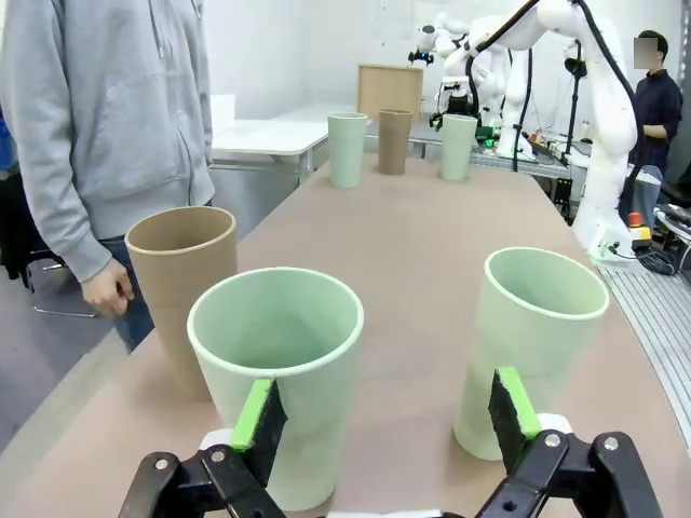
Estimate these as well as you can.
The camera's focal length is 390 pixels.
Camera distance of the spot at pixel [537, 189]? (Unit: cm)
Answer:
95.1 cm or so.
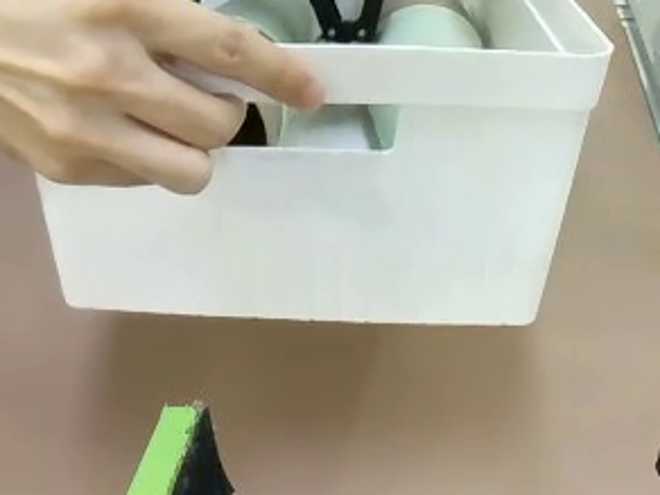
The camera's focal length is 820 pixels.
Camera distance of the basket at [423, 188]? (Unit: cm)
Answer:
37.2 cm or so.
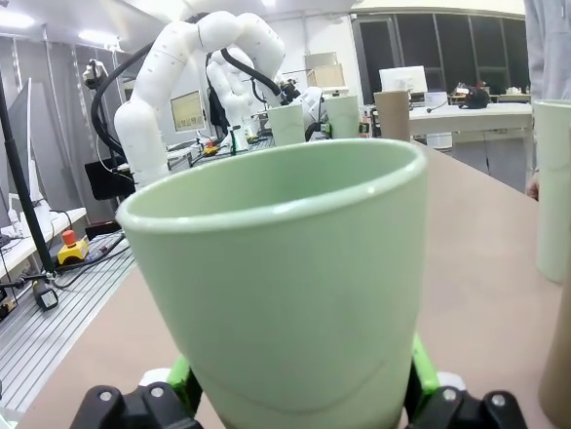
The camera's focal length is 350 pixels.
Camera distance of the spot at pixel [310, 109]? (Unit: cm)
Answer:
107.2 cm or so.
